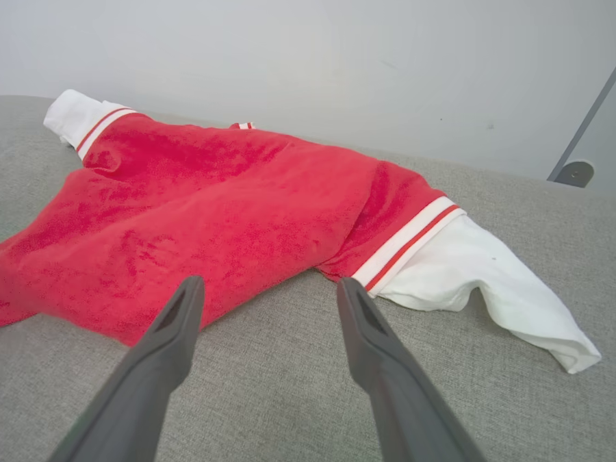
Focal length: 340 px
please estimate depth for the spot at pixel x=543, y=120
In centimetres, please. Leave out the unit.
46.0
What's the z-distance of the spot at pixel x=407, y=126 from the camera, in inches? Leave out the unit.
20.3
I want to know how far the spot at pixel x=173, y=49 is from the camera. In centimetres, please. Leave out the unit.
51.9
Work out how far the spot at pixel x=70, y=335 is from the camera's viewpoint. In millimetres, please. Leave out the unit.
197
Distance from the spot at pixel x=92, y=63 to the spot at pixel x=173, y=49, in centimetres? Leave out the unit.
19.5
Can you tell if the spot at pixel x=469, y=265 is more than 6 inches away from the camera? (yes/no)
yes
